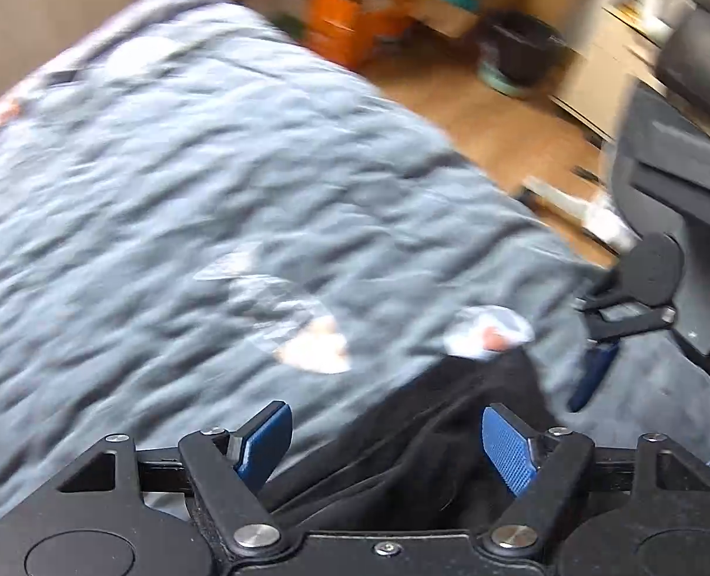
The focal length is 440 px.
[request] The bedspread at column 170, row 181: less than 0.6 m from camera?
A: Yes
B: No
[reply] A
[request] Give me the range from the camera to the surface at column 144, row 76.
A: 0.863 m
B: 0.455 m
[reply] B
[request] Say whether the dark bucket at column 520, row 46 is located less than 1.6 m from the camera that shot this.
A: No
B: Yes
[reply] B
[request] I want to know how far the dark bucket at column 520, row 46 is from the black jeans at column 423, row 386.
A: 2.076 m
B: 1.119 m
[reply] B
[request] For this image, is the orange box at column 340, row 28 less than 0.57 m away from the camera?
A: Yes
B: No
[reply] B
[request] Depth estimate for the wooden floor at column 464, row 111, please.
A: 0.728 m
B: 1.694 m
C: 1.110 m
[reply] C
